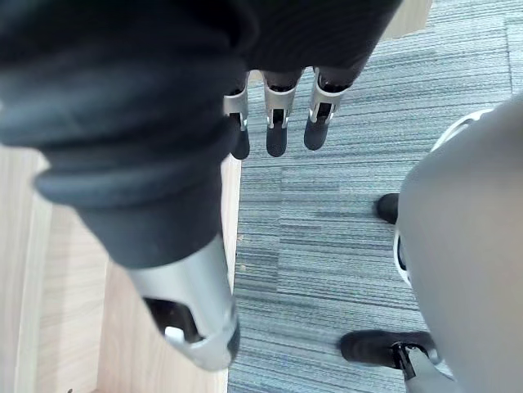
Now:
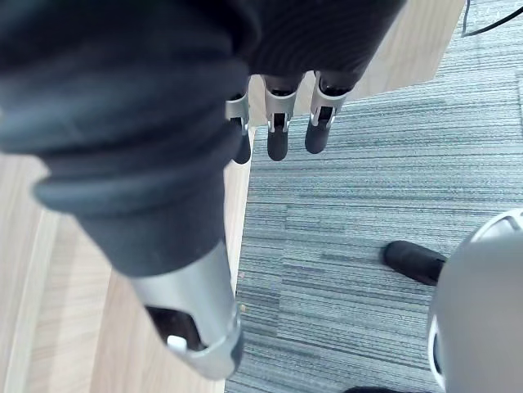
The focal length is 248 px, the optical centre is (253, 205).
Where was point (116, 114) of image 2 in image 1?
on the gripper
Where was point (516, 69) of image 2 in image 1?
[504, 16]
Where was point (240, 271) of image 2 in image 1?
[239, 234]
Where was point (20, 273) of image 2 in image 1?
[26, 217]
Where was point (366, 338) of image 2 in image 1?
[361, 286]
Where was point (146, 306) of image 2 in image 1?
on the gripper
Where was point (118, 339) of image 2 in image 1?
[124, 305]
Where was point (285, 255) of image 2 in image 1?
[282, 215]
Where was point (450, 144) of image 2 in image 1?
[441, 95]
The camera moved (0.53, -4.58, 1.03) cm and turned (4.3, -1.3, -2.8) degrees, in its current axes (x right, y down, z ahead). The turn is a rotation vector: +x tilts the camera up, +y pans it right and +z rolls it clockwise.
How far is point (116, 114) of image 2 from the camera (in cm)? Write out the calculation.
Same point in image 1: it moves with the camera, so can't triangulate
Depth by eye ~ 3.8 cm
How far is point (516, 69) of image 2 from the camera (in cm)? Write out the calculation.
Same point in image 1: (504, 16)
Lens distortion: too large to triangulate
Depth by eye ~ 50.6 cm
